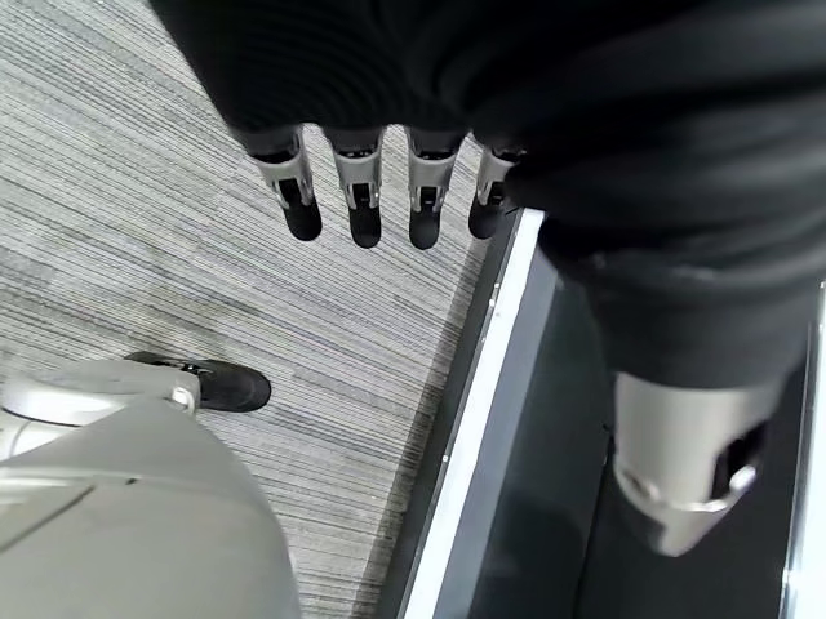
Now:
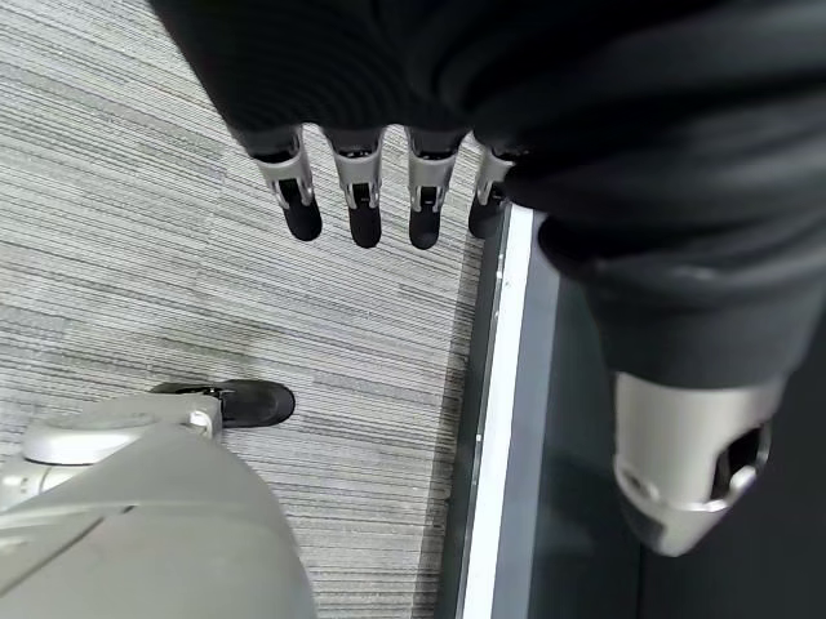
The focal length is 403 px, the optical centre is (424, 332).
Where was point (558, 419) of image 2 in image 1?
[523, 451]
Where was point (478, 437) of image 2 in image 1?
[444, 457]
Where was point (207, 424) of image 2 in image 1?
[188, 403]
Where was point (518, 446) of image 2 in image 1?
[482, 471]
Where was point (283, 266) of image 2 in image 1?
[283, 256]
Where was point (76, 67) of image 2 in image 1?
[114, 19]
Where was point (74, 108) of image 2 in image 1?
[103, 60]
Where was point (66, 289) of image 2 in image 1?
[59, 238]
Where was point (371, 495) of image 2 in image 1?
[329, 497]
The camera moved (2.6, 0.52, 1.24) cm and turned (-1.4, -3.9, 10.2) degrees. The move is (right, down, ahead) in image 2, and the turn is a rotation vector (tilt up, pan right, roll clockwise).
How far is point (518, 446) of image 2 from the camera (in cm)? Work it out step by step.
Match in image 1: (482, 471)
Lens distortion: small
Without the rotation = (482, 471) rotated by (1.4, 3.9, -10.2) degrees = (533, 447)
Parallax in x = 533 - 518 = 15 px
Pixels from centre = 533 - 424 = 109 px
Depth = (focal length * move right - pixels from centre * move ahead) / parallax = (403 * 2.6 - 109 * 1.24) / 15 = (1047.8 - 135.16) / 15 = 912.64 / 15 = 60.8 cm
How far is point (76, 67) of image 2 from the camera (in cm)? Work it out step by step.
Match in image 1: (114, 19)
Lens distortion: small
Without the rotation = (114, 19) rotated by (1.4, 3.9, -10.2) degrees = (102, 76)
Parallax in x = 102 - 76 = 26 px
Pixels from centre = 102 - 424 = -322 px
Depth = (focal length * move right - pixels from centre * move ahead) / parallax = (403 * 2.6 - (-322) * 1.24) / 26 = (1047.8 - (-399.28)) / 26 = 1447.08 / 26 = 55.7 cm
